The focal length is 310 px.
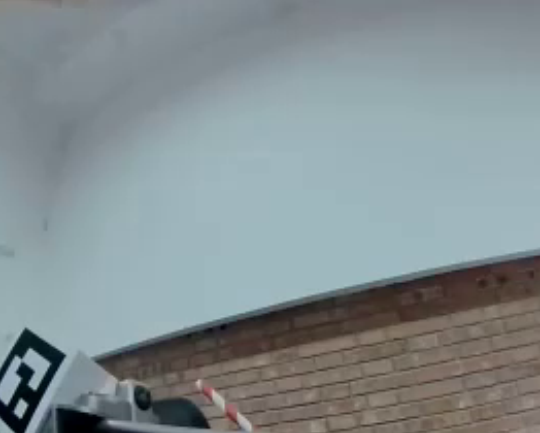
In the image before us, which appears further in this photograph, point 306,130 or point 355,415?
point 306,130

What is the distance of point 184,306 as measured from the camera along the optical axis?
4.464 feet

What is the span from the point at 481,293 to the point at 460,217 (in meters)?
0.31

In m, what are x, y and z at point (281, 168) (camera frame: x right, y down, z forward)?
(0.042, -0.197, 1.359)

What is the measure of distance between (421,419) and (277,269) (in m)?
0.79

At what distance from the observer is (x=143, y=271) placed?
154.6 cm

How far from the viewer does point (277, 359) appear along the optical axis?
1.23 meters

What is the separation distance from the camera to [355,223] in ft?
3.69

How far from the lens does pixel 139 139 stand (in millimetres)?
1879

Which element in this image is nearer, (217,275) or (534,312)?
(534,312)

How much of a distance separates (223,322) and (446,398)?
0.95 metres

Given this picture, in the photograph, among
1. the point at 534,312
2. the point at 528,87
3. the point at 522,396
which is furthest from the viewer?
the point at 528,87

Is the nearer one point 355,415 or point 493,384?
point 493,384

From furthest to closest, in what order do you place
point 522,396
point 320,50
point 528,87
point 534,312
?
point 320,50, point 528,87, point 534,312, point 522,396

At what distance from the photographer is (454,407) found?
0.81 m

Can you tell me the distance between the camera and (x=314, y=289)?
110.7 centimetres

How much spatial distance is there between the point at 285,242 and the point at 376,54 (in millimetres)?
953

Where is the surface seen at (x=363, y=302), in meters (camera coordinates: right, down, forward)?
(0.349, 0.322, 1.143)

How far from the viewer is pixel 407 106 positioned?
1227mm

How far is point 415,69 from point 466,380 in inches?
52.39

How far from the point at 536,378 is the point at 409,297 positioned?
0.59 metres

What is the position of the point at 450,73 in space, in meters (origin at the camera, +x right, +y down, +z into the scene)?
(0.700, -0.672, 1.218)

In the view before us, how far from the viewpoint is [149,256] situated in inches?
61.05
